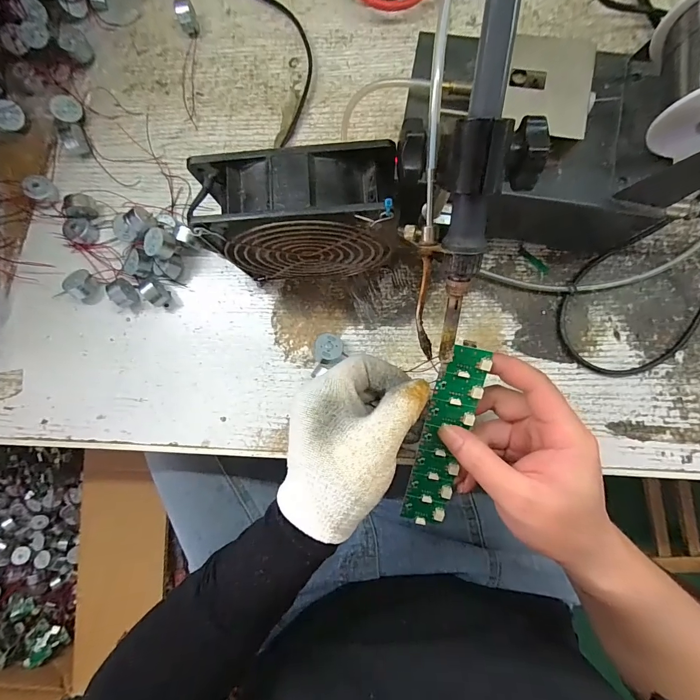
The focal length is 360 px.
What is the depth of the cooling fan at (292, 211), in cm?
25.9
